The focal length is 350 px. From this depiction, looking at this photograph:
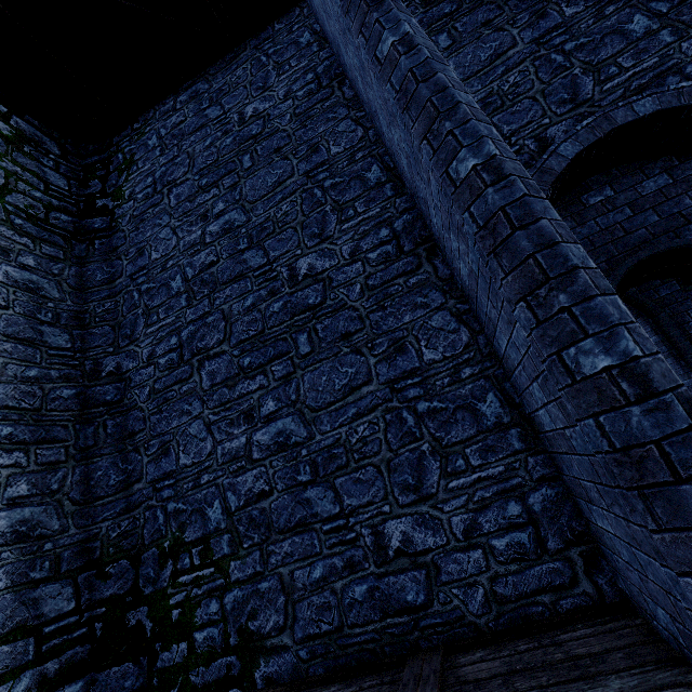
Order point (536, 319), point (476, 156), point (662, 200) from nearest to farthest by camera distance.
point (536, 319), point (476, 156), point (662, 200)

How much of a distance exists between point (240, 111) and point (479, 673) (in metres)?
8.13

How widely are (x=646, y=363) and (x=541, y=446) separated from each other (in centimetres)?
187

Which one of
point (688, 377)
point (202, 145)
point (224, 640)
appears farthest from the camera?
point (202, 145)

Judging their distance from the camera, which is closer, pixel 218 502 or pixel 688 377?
pixel 218 502

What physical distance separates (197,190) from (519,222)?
5690 mm

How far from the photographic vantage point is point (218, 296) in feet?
17.0

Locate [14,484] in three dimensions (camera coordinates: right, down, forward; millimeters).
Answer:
(-3966, 1663, 4141)

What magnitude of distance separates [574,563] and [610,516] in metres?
1.09

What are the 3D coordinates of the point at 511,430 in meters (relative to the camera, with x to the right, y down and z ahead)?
(1.65, 0.84, 3.43)

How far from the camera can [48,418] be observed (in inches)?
188

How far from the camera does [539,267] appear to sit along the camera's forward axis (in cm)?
200

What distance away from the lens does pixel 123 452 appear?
4969mm

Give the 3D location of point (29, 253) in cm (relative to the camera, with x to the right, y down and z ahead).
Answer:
(-508, -148, 555)

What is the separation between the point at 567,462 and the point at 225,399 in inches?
153

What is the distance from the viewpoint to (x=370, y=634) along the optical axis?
336cm

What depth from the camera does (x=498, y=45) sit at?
15.6 feet

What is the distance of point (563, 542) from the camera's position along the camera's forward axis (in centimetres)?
307

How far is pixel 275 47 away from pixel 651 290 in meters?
7.98

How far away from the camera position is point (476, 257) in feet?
8.84

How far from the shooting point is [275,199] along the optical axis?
5.35 metres

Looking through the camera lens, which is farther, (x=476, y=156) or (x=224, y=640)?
(x=224, y=640)

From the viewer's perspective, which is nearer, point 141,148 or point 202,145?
point 202,145
